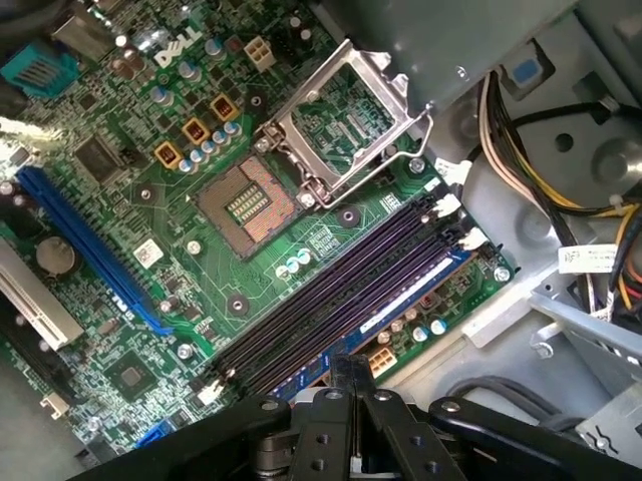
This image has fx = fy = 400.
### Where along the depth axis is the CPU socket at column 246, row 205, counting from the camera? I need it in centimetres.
20.6 cm.

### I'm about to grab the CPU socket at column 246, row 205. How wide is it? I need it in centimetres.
4.0 cm.

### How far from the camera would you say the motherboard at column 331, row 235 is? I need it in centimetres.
20.7 cm.

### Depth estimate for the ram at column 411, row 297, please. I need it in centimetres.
18.1 cm.

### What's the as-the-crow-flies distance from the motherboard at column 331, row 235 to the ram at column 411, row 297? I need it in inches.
2.1 in.

